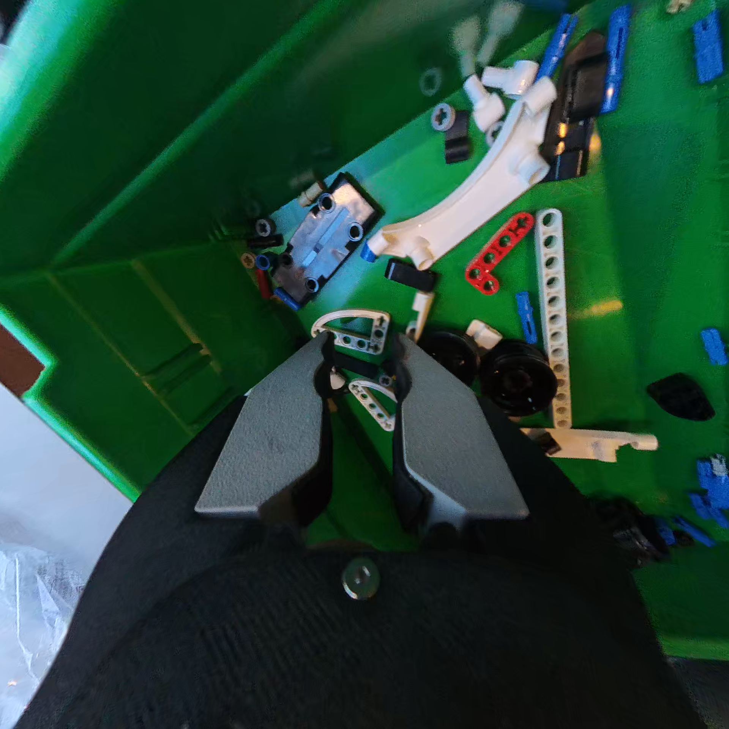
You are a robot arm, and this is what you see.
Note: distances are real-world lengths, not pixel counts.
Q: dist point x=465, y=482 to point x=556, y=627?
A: around 0.028 m
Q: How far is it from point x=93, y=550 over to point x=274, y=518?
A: around 0.292 m
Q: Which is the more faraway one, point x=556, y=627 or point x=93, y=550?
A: point x=93, y=550
